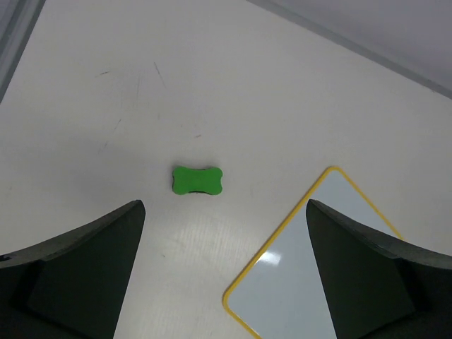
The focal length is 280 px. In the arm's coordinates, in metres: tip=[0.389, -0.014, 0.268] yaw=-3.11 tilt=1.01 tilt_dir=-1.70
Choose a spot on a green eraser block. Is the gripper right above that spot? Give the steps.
Green eraser block: pixel (191, 180)
Going straight down, the gripper lands at: (180, 203)
Offset right in the picture: about 0.012 m
Offset up in the picture: about 0.033 m
Picture right, in the arm's axes = (cos(yaw), sin(yaw)) = (cos(-3.11), sin(-3.11)) = (-1.000, -0.032)
Picture up, in the arm's axes = (-sin(yaw), cos(yaw)) = (0.032, -1.000)
Move = offset right * picture right + offset up * picture up = 0.012 * (-1.000, -0.032) + 0.033 * (0.032, -1.000) = (-0.011, -0.033) m
Target = tip + move = (0.389, -0.014) + (-0.011, -0.033) = (0.378, -0.047) m
Length of the move = sqrt((-0.011)^2 + (-0.033)^2) = 0.035 m
Lined up (within 0.02 m)? 0.035 >= 0.02, so no
